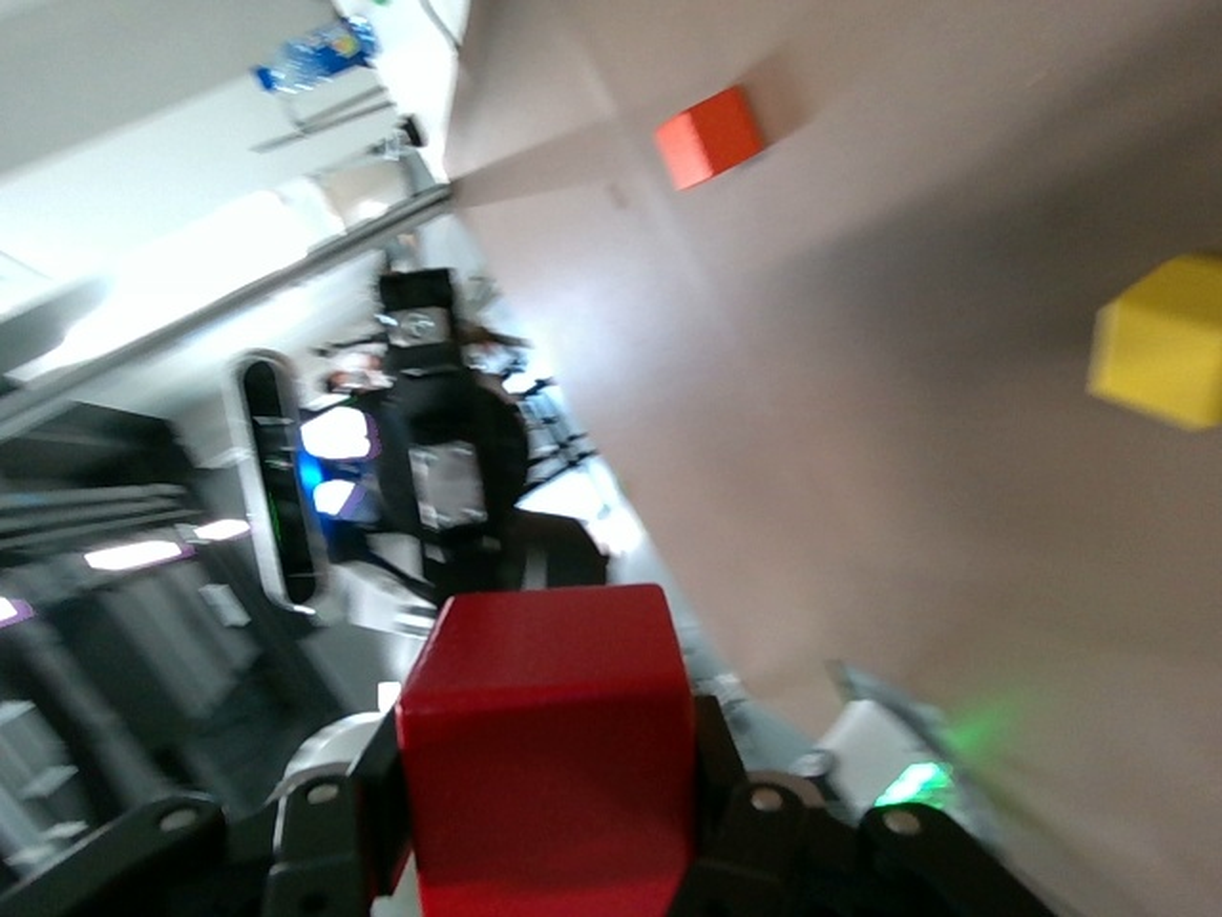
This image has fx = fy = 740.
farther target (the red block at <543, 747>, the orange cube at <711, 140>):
orange cube
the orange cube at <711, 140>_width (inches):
1.9
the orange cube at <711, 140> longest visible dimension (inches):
3.0
